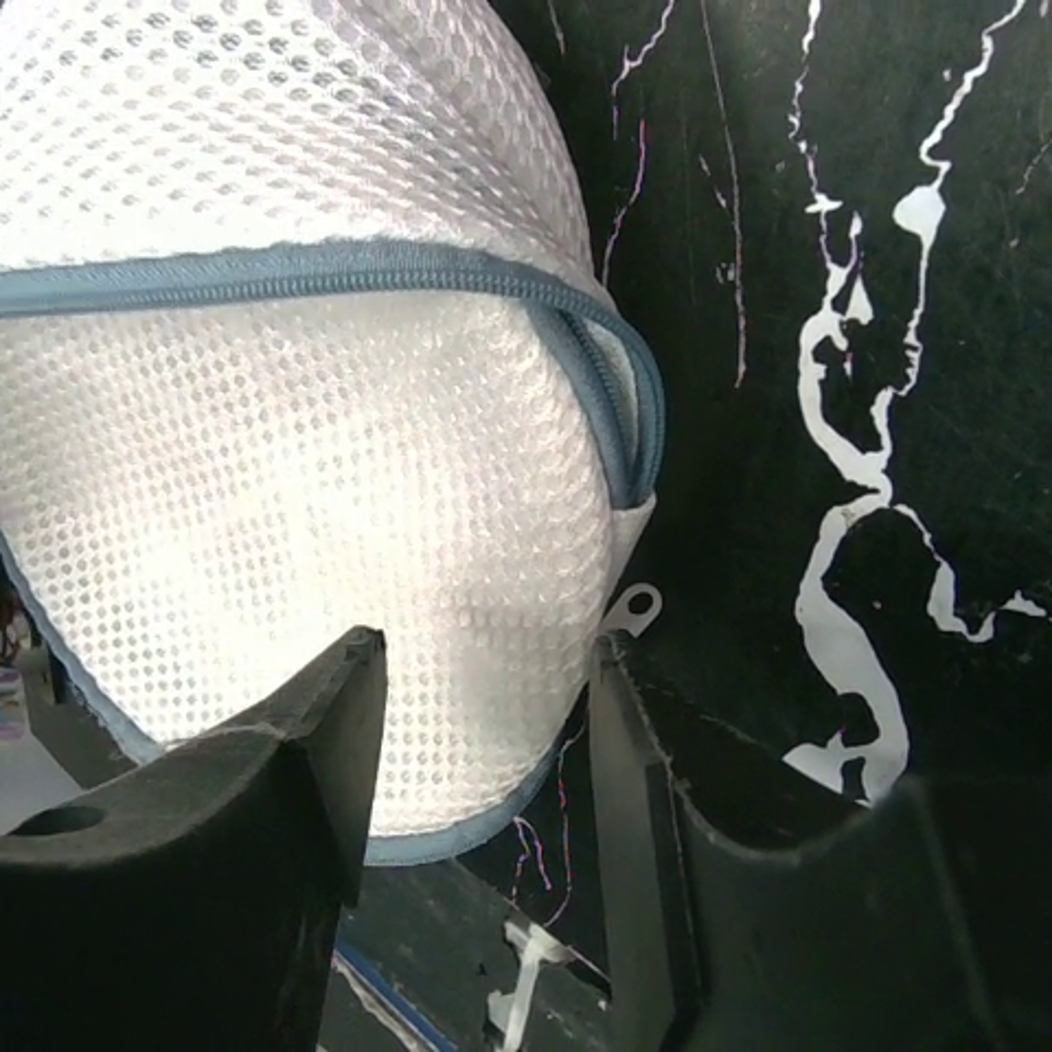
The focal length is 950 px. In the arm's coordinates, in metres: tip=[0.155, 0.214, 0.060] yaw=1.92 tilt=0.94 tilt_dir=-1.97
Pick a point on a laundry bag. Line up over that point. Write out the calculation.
Laundry bag: pixel (198, 261)
Going straight down, the gripper lands at: (536, 626)
Offset right in the picture ≈ -0.017 m
Offset up in the picture ≈ 0.059 m
Picture right, in the arm's axes = (cos(yaw), sin(yaw)) = (cos(1.92), sin(1.92)) = (-0.342, 0.940)
Picture up, in the arm's axes = (-sin(yaw), cos(yaw)) = (-0.940, -0.342)
Move = offset right × picture right + offset up × picture up = -0.017 × (-0.342, 0.940) + 0.059 × (-0.940, -0.342) = (-0.050, -0.036) m
Goal = tip + move = (0.155, 0.214) + (-0.050, -0.036) = (0.105, 0.178) m
Length of the move = √((-0.050)² + (-0.036)²) = 0.062 m
Lined up before the move (within 0.02 m)? 0.062 ≥ 0.02, so no
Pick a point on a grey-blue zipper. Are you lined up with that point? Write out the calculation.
Grey-blue zipper: pixel (334, 268)
Going straight down, the gripper lands at: (536, 626)
Offset right in the picture ≈ -0.004 m
Offset up in the picture ≈ 0.058 m
Picture right, in the arm's axes = (cos(yaw), sin(yaw)) = (cos(1.92), sin(1.92)) = (-0.342, 0.940)
Picture up, in the arm's axes = (-sin(yaw), cos(yaw)) = (-0.940, -0.342)
Move = offset right × picture right + offset up × picture up = -0.004 × (-0.342, 0.940) + 0.058 × (-0.940, -0.342) = (-0.053, -0.024) m
Goal = tip + move = (0.155, 0.214) + (-0.053, -0.024) = (0.102, 0.190) m
Length of the move = √((-0.053)² + (-0.024)²) = 0.058 m
Lined up (within 0.02 m)? 0.058 ≥ 0.02, so no
